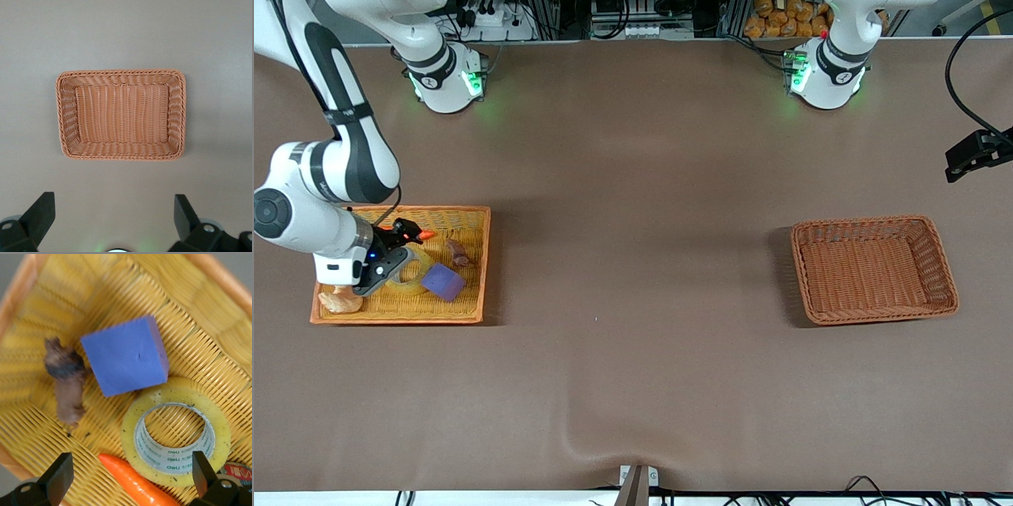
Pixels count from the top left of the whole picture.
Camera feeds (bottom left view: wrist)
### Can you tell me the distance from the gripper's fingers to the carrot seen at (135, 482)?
11.6 centimeters

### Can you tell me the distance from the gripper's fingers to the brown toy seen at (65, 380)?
9.9 centimeters

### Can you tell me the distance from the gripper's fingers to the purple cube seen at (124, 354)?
8.4 centimeters

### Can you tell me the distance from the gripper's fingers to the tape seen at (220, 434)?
8.5 centimeters

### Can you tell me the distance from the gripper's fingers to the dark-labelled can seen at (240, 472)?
14.2 centimeters

